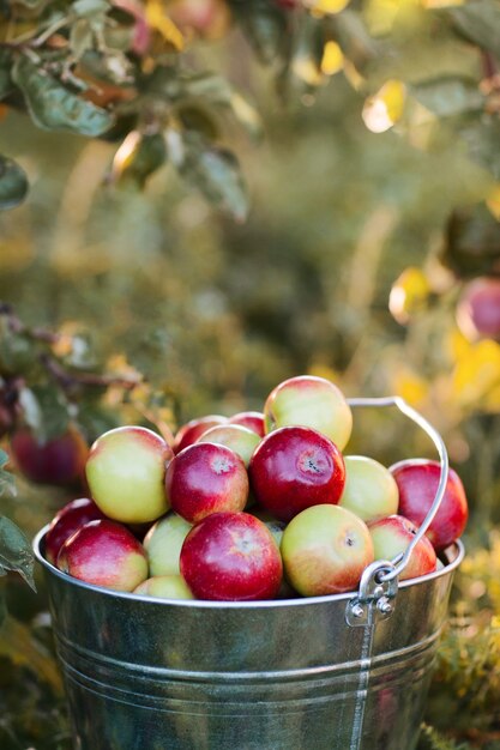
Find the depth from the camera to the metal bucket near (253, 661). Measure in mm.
~915 mm.
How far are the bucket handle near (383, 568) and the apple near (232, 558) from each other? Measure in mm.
~100 mm.
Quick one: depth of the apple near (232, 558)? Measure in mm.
~913 mm.
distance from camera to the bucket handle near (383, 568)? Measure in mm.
~927 mm.
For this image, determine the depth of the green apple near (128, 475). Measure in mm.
~983 mm.
